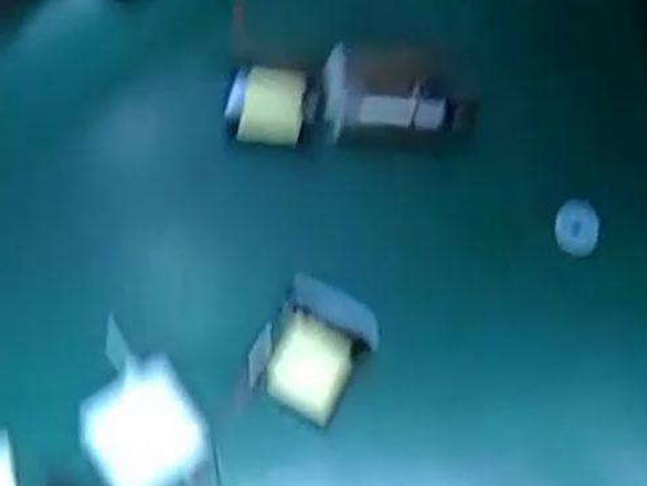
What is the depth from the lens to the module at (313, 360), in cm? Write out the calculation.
Opposite edges: (346, 293), (278, 404)
True size across the view: about 5.0 cm
Apparent size = sqrt((346 - 278)^2 + (404 - 293)^2) = 130 px
Focal length: about 900 px
Depth = focal length * true size / apparent size = 900 * 5.0 / 130 = 34.6 cm
